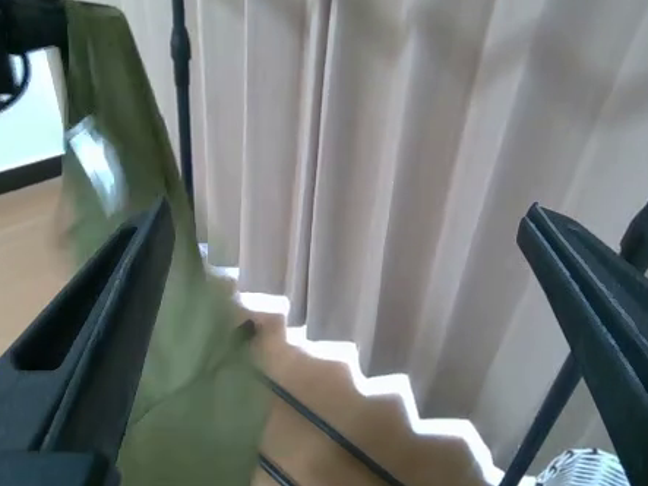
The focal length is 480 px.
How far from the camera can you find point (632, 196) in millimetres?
670

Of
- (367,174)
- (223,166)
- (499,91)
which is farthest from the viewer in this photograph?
(223,166)

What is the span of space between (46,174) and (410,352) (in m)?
1.579

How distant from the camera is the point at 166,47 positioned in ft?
3.574

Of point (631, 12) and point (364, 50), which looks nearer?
point (631, 12)

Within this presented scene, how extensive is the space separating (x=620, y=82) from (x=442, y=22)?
10.09 inches

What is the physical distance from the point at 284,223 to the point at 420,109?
1.494 ft

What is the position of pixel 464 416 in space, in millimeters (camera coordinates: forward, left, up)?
(1078, -315, -390)

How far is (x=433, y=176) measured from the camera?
2.751 ft

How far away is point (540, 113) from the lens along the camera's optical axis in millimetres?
696

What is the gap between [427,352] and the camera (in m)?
1.081

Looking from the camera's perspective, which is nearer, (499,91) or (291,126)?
(499,91)

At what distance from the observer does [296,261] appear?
1.156m

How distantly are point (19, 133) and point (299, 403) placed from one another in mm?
1468

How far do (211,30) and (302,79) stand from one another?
0.770 ft

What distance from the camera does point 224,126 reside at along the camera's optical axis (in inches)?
43.01

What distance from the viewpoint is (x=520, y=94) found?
0.703 m

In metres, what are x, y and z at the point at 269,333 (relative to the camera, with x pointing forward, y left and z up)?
(1.256, 0.144, -0.236)

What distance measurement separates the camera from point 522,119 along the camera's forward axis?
0.716 meters

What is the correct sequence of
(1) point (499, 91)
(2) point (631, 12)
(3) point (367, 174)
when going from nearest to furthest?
1. (2) point (631, 12)
2. (1) point (499, 91)
3. (3) point (367, 174)

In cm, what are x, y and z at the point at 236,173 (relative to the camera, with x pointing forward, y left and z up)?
(115.1, 21.4, 16.9)

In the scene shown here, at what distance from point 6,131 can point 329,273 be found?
4.603 feet

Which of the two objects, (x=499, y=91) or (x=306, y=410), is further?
(x=306, y=410)
